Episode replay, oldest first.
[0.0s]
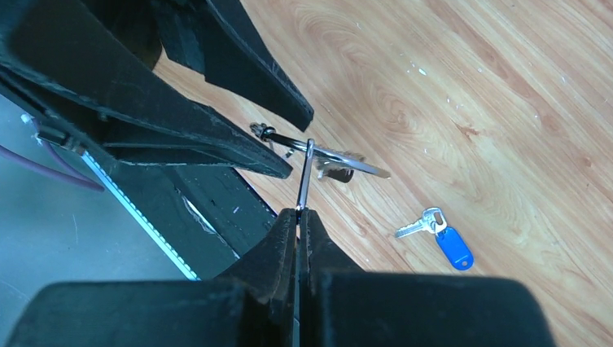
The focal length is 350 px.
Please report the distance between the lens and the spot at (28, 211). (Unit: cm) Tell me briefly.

43.2 centimetres, roughly.

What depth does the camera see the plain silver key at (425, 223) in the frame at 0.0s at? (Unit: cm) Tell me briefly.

The camera is 36.2 centimetres from the plain silver key at (425, 223) in the frame at 0.0s.

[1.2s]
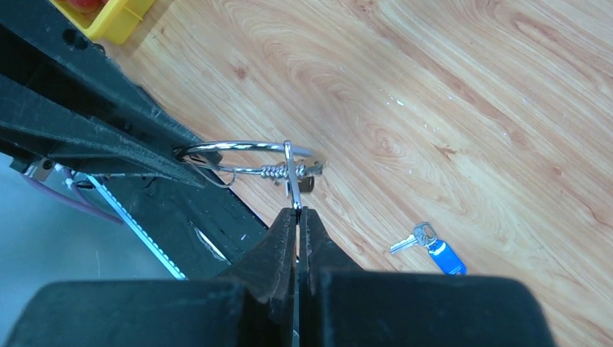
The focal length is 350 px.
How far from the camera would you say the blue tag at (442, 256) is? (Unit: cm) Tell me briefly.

It's roughly 38.2 centimetres from the lens.

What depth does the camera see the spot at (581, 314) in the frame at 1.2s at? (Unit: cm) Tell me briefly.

Roughly 36.0 centimetres from the viewpoint.

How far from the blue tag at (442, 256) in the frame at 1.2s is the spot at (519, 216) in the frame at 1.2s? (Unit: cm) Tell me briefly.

The distance is about 9.1 centimetres.

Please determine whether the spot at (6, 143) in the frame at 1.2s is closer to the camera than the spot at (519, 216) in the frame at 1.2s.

Yes.

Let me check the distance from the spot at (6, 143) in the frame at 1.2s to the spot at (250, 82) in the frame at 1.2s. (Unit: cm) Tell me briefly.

The distance is about 29.9 centimetres.

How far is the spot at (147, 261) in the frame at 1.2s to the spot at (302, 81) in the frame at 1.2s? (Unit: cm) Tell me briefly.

roughly 30.3 centimetres

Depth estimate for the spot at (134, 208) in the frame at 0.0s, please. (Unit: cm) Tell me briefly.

Roughly 40.8 centimetres from the viewpoint.

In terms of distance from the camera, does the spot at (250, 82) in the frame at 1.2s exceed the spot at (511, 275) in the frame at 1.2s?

Yes.

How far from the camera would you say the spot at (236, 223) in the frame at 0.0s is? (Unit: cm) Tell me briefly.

The camera is 39.2 centimetres from the spot at (236, 223) in the frame at 0.0s.

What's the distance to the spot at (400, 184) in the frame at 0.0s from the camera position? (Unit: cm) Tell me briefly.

That's 36.4 centimetres.

